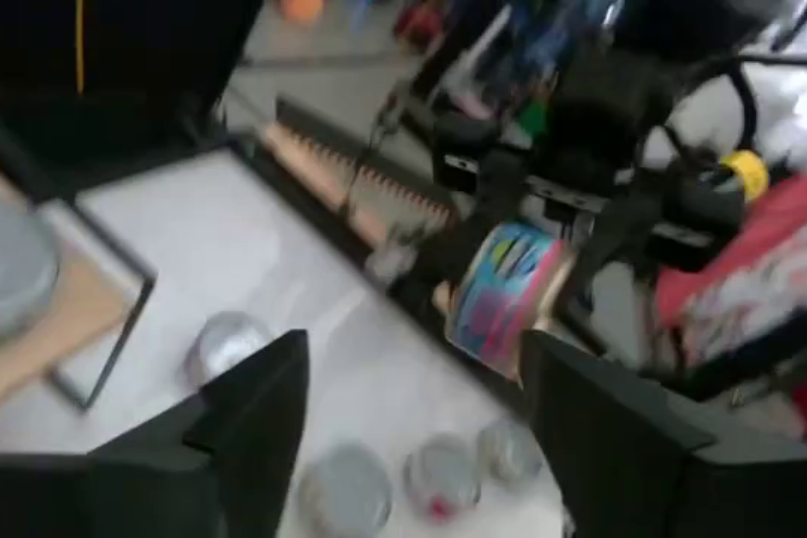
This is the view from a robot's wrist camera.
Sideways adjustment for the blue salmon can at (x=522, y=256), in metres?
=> 0.065 m right.
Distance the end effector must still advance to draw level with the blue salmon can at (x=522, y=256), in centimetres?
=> About 12.6 cm.
